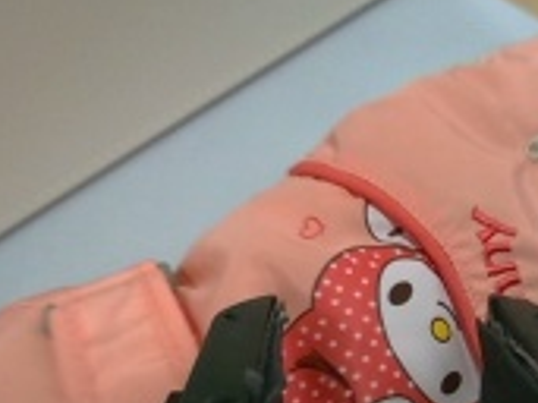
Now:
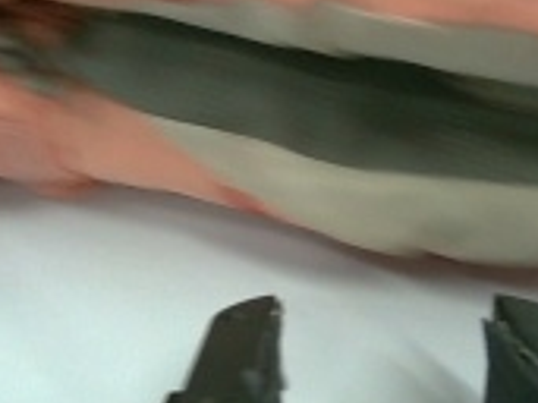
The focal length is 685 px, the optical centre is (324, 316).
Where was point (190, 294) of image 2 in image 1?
out of view
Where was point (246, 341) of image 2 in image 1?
on the gripper
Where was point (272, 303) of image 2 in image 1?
on the gripper
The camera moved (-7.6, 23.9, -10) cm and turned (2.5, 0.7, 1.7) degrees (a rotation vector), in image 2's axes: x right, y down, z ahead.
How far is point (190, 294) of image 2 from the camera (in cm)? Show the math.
Same point in image 1: out of view, so can't triangulate
Depth ≈ 14.4 cm
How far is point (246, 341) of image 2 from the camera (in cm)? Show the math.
Same point in image 1: it moves with the camera, so can't triangulate
Depth ≈ 8.9 cm
